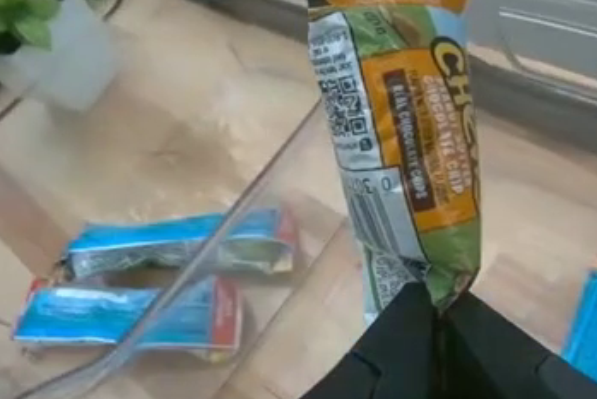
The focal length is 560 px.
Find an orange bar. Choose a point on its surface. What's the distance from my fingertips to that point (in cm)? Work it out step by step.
Where the fingertips would meet: pixel (434, 304), depth ≈ 10.9 cm
Orange bar: pixel (402, 120), depth ≈ 9.5 cm
Ahead = object depth − fingertip depth = 9.5 − 10.9 = -1.4 cm
Right of the fingertips ≈ -0.7 cm
Down from the fingertips ≈ -3.3 cm
Total distance = √(ahead² + right² + down²) = √((-1.4)² + (-0.7)² + (-3.3)²) = 3.7 cm
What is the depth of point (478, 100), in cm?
31.4
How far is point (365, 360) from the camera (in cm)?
7.2
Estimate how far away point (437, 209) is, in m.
0.098
